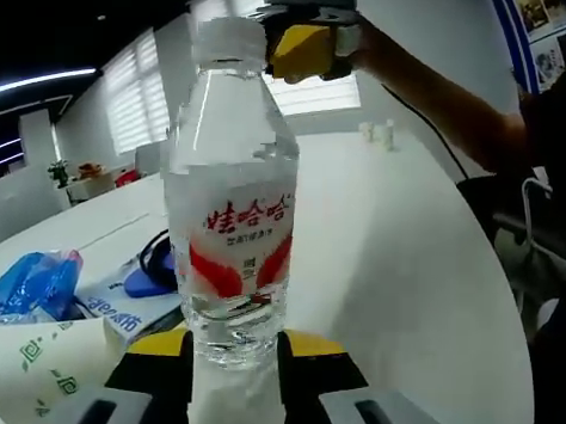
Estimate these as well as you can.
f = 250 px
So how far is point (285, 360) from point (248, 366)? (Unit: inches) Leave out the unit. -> 2.2
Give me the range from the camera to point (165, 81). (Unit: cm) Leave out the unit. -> 264.0
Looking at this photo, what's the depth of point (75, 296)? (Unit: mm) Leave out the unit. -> 161
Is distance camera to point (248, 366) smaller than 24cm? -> Yes.
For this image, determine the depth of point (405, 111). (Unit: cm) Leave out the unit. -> 180.5
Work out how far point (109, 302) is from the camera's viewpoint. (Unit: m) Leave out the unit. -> 0.167
